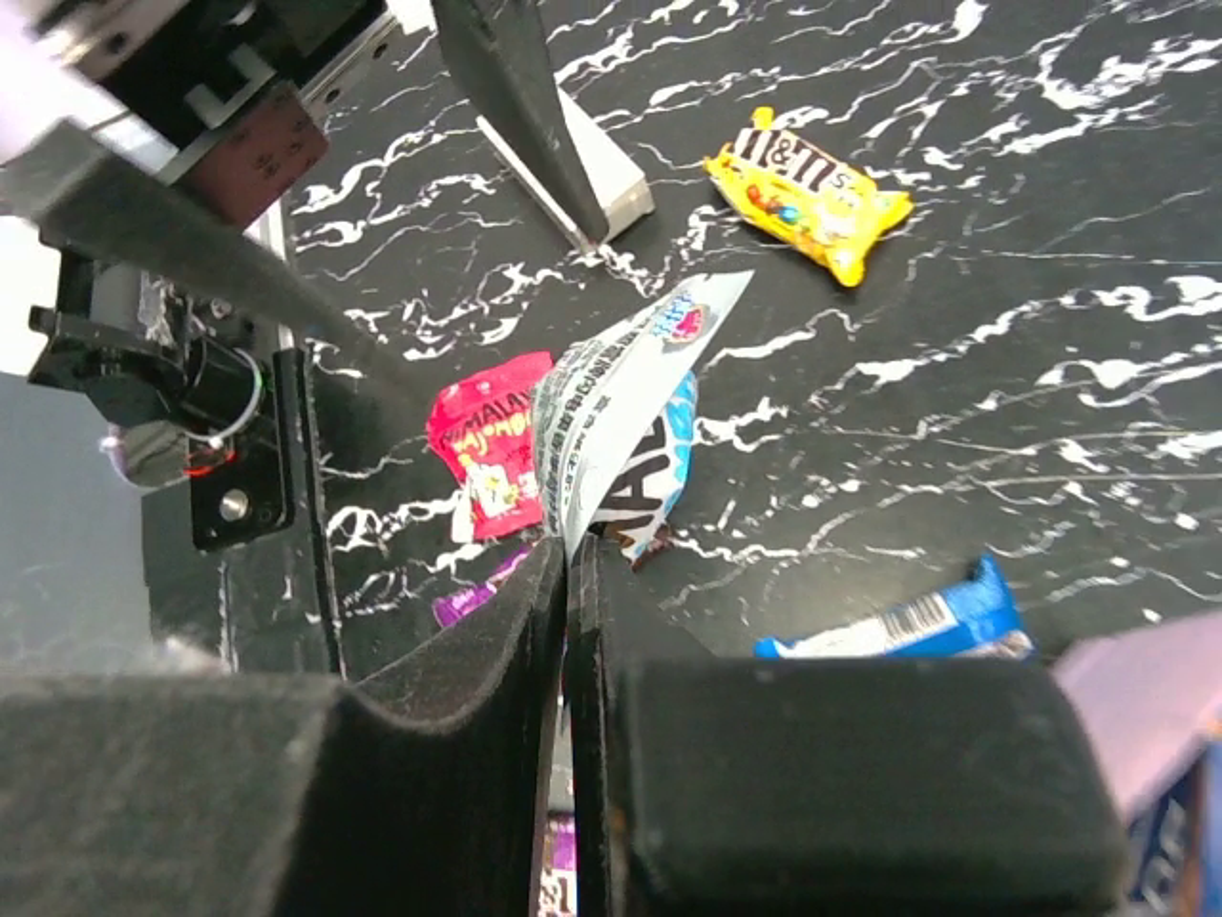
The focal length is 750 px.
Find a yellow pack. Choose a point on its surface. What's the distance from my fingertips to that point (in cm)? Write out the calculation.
Where the fingertips would meet: pixel (571, 550), depth ≈ 14.9 cm
Yellow pack: pixel (795, 191), depth ≈ 42.4 cm
Forward = object depth - fingertip depth = 42.4 - 14.9 = 27.5 cm
Right of the fingertips ≈ 11.2 cm
Down from the fingertips ≈ -17.2 cm
Straight-line distance = √(forward² + right² + down²) = √(27.5² + 11.2² + (-17.2)²) = 34.3 cm
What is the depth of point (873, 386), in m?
0.41
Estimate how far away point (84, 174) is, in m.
0.14
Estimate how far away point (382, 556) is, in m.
0.45
